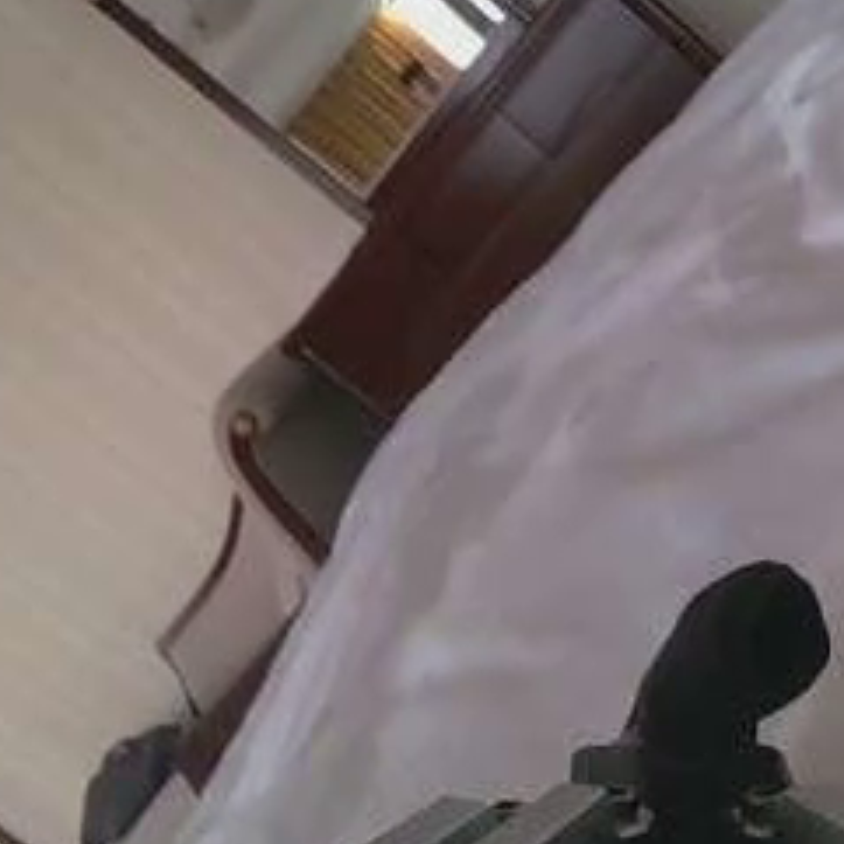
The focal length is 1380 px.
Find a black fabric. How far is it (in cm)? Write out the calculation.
Pixel: (141, 761)
Endpoints: (81, 841), (167, 726)
Size in the image = √((167 − 81)² + (841 − 726)²) = 144 px
True size ≈ 41.1 cm
Depth = focal length × true size ÷ size in the image = 1380 × 41.1 ÷ 144 = 393.9 cm
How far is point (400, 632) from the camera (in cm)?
73.6
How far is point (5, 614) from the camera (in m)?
4.07
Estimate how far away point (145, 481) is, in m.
3.89
